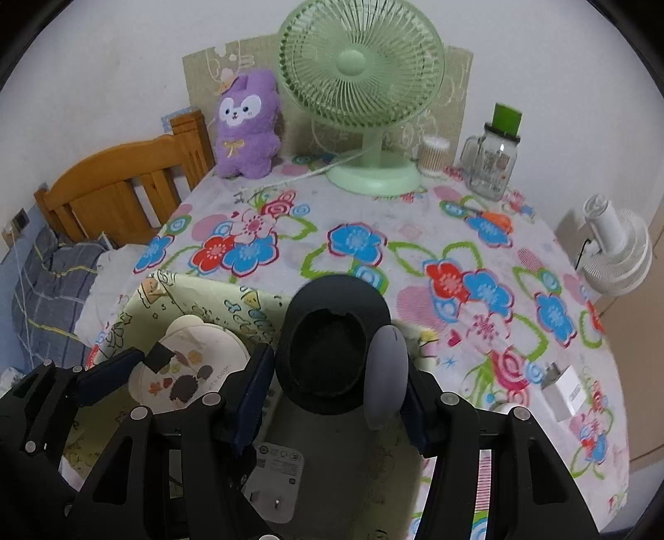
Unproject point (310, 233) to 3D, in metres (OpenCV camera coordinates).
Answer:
(-0.025, -0.066, 0.327)

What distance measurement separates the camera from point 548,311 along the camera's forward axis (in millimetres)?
237

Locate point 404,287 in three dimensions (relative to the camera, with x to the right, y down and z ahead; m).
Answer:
(0.081, 0.003, 0.267)

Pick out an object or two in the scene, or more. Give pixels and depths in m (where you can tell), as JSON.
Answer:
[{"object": "white label", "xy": [282, 469], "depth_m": 0.108}, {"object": "hedgehog plate", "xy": [186, 374], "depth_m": 0.118}, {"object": "grey lid", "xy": [386, 378], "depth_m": 0.082}, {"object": "small white charger block", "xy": [564, 390]}, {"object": "black bowl", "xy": [332, 344], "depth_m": 0.112}, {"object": "tablecloth", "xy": [415, 232], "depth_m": 0.329}]

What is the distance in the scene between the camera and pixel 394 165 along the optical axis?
0.419 m

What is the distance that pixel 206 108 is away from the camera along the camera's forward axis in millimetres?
414

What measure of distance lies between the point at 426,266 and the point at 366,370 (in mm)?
227

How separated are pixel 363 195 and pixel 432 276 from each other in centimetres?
18.4

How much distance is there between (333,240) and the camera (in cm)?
31.7

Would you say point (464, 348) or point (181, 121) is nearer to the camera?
point (464, 348)

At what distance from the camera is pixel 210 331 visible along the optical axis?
137mm

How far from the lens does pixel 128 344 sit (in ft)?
0.435

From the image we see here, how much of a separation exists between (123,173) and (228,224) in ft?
1.580

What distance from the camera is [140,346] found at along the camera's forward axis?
0.471 ft

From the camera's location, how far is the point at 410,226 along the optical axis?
337mm

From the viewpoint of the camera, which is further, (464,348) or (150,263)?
(150,263)

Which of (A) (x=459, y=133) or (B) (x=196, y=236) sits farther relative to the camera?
(A) (x=459, y=133)

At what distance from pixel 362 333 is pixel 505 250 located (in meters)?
0.320
